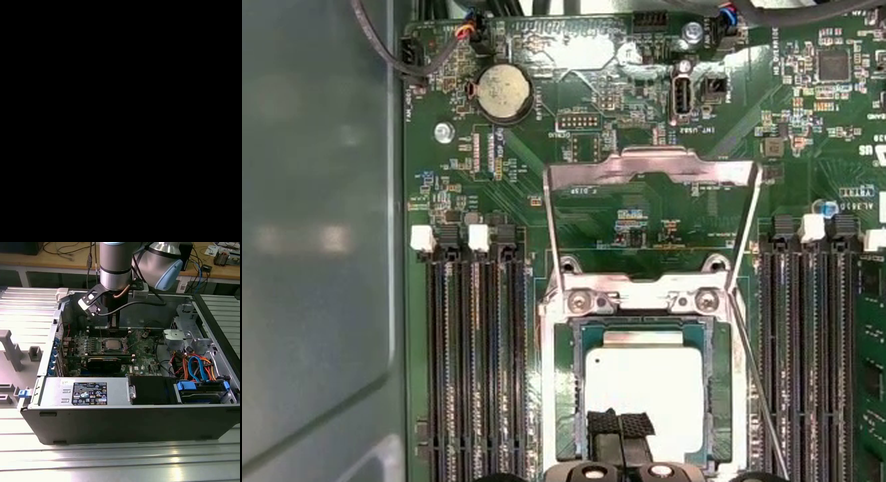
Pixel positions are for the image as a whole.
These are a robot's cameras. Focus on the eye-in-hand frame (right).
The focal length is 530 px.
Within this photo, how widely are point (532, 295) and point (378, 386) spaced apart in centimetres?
6.3

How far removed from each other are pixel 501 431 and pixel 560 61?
0.466 feet

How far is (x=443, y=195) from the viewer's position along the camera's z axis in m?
0.20

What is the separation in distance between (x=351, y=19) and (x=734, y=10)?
12.6 centimetres

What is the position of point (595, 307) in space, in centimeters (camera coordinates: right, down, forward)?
(1.1, 2.4, 19.4)

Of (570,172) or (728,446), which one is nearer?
(570,172)

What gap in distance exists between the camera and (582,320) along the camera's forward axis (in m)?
0.20

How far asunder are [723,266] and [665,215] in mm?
28

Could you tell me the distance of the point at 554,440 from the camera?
20.0 centimetres

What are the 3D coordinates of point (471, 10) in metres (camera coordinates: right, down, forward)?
(-0.032, -0.081, 0.184)

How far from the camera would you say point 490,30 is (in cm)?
19.7

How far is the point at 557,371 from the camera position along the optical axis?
0.20m

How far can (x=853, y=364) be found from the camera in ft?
0.61

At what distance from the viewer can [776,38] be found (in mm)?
192

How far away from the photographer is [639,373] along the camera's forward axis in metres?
0.19

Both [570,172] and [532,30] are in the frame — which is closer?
[570,172]

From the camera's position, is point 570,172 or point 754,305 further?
point 754,305

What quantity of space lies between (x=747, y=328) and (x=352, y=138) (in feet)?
0.50

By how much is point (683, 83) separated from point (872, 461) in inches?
5.71

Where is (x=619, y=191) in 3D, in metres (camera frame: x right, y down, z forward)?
(0.021, -0.018, 0.197)

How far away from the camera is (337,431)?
0.531 ft
